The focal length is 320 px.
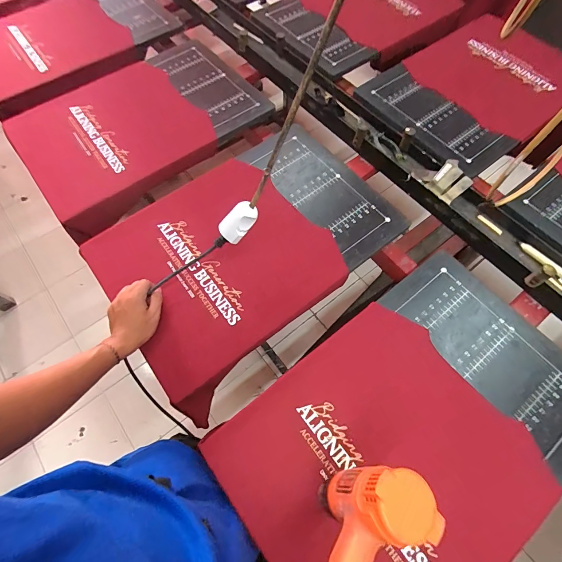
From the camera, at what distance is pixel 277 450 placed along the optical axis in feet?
1.771

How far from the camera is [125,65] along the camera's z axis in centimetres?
95.8

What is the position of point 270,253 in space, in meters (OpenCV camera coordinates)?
(-0.023, -0.058, 0.685)

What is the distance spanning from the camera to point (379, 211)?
0.725 meters

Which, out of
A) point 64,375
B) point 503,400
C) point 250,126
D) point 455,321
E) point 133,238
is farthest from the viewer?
point 250,126

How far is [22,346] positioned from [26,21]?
4.717 ft

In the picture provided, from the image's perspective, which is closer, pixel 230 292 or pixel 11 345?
pixel 230 292

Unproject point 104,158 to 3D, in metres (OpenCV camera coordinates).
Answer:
(-0.444, -0.310, 0.818)

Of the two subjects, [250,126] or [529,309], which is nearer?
[529,309]

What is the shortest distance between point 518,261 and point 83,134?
1.077m

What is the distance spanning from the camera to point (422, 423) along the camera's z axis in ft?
1.771

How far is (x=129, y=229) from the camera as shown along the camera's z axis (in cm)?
74.0

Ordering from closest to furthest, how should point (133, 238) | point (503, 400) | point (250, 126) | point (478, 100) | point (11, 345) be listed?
point (503, 400) < point (133, 238) < point (250, 126) < point (478, 100) < point (11, 345)

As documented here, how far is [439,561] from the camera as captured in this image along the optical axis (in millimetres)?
464

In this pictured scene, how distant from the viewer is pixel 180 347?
2.008ft

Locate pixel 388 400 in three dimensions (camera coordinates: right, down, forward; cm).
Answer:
(18.7, 20.7, 56.4)

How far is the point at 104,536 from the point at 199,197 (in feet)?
2.142

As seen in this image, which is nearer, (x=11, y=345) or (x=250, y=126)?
(x=250, y=126)

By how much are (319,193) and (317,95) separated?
29.5cm

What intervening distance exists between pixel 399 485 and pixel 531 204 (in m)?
0.727

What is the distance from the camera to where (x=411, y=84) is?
2.974 feet

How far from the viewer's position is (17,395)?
0.421 metres

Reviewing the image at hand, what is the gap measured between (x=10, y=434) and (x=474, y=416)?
674mm
